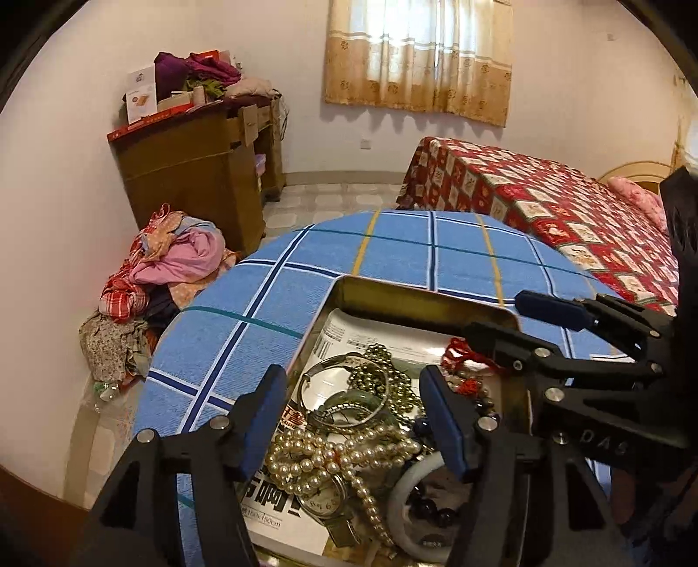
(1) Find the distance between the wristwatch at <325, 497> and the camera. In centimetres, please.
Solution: Somewhere near 11.6 centimetres.
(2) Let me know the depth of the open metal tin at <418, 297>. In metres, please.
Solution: I'd estimate 0.200 metres.
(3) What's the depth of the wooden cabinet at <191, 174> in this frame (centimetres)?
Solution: Roughly 84.2 centimetres from the viewpoint.
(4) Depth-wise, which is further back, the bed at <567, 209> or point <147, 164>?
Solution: point <147, 164>
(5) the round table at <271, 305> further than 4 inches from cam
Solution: Yes.
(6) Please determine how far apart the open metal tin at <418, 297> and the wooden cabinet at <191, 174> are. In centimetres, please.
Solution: Estimated: 106.6 centimetres.
